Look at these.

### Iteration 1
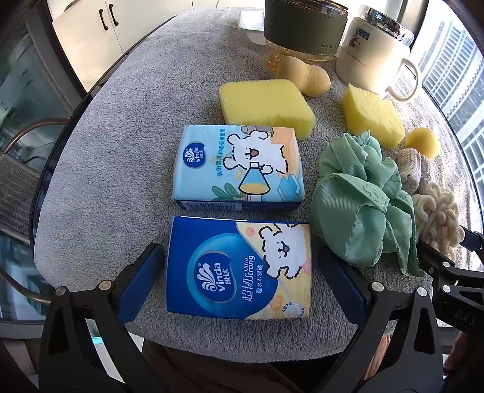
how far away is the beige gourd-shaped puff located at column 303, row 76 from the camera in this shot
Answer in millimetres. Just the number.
139
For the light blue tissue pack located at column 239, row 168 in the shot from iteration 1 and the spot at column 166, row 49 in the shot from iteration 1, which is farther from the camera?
spot at column 166, row 49 in the shot from iteration 1

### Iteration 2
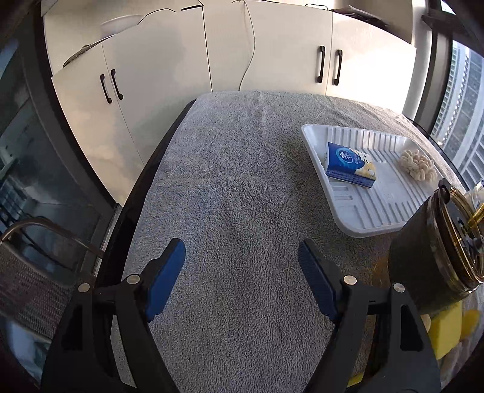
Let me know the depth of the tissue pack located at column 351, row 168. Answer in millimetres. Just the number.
203
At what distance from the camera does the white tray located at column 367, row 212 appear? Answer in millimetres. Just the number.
187
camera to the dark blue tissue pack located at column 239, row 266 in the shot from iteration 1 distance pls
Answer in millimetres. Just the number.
82
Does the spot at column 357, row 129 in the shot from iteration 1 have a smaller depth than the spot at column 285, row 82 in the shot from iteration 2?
Yes

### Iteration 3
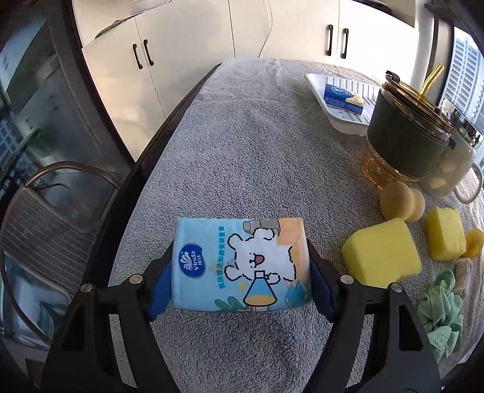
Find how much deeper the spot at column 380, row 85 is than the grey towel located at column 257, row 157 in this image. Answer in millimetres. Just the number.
162
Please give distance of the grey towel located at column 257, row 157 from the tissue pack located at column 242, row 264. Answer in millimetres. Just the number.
140
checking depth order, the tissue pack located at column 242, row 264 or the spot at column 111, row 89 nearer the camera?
tissue pack located at column 242, row 264
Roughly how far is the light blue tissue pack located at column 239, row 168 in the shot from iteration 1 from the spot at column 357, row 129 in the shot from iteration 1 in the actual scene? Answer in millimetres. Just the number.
119
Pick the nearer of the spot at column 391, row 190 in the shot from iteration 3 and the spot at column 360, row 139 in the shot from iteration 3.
spot at column 391, row 190 in the shot from iteration 3
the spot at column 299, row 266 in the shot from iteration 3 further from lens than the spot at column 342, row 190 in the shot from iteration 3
No
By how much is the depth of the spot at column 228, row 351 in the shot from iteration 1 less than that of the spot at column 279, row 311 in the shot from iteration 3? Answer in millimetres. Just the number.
29
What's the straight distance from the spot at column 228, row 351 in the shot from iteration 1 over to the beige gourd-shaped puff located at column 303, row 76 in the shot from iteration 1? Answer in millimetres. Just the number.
222
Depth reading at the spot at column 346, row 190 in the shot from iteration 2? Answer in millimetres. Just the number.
212
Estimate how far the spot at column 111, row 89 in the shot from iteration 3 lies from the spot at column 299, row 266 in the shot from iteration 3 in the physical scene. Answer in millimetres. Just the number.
1070
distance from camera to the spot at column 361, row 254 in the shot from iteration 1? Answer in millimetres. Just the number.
78
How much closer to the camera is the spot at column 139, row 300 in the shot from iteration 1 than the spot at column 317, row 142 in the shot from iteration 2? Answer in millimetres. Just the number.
200
